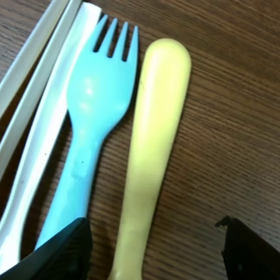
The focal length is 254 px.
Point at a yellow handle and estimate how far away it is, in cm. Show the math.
Location: (152, 148)
Edge pixels: (129, 157), (167, 164)
Size in pixels = √((167 - 129)² + (164 - 157)²) = 39 px
True size ≈ 1.7 cm
Depth = focal length × true size / size in pixels = 254 × 1.7 / 39 = 11.1 cm
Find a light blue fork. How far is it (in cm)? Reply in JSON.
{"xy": [93, 117], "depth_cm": 10.5}
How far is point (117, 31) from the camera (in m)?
0.117
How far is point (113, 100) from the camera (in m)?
0.106
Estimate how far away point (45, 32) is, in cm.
10.7
